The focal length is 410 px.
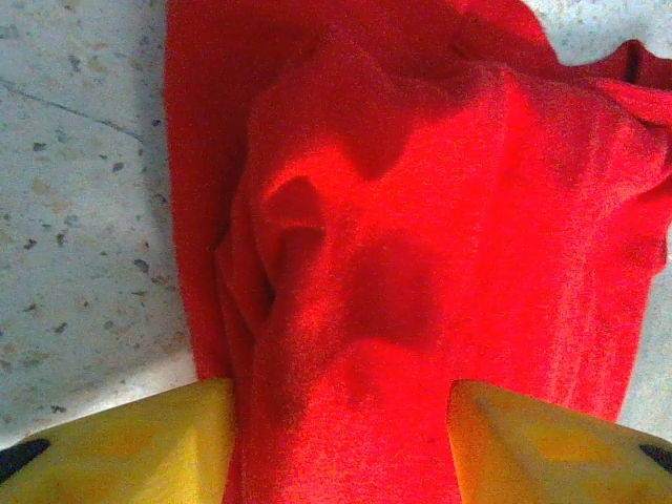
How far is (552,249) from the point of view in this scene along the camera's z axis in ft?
0.402

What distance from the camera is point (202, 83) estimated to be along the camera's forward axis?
0.087m

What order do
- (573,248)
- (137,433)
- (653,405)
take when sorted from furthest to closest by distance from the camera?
(653,405)
(573,248)
(137,433)

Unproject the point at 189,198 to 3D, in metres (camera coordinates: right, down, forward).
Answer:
(-0.032, -0.011, 0.089)

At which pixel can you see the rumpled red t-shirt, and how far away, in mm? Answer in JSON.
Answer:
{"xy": [420, 263], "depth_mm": 101}

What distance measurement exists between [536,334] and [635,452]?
0.227 feet

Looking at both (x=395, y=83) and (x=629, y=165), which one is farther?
(x=629, y=165)

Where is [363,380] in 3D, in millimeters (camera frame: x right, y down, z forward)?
(7, 30, 96)

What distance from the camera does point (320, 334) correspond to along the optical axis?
85mm

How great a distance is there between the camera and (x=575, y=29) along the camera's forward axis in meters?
0.169

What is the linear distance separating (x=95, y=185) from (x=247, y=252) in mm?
34

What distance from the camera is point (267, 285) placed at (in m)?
0.085

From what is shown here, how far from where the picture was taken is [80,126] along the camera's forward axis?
0.080 m

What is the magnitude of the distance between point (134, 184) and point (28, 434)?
5.9 cm

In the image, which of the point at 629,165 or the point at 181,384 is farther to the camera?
the point at 629,165

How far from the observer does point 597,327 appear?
0.180 metres

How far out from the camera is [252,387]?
86 mm

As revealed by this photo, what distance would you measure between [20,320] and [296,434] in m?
0.061
